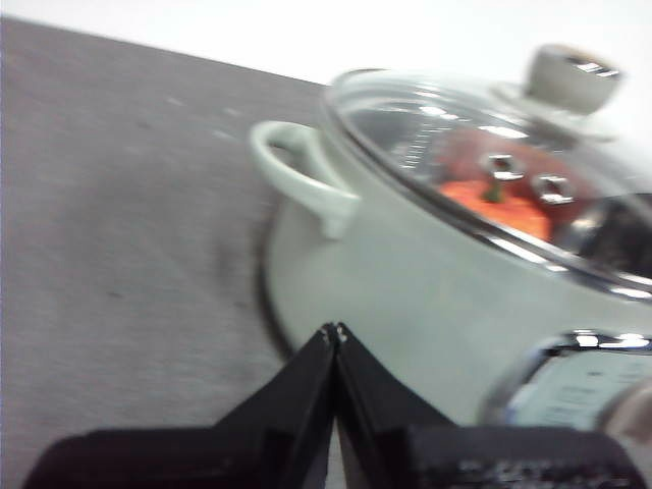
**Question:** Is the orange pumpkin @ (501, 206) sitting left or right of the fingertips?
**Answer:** For the orange pumpkin @ (501, 206), it's right.

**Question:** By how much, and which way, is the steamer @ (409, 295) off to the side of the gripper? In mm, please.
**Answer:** 32 mm right to line up with the steamer @ (409, 295).

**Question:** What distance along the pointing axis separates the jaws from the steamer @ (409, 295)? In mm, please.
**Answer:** Estimated 63 mm.

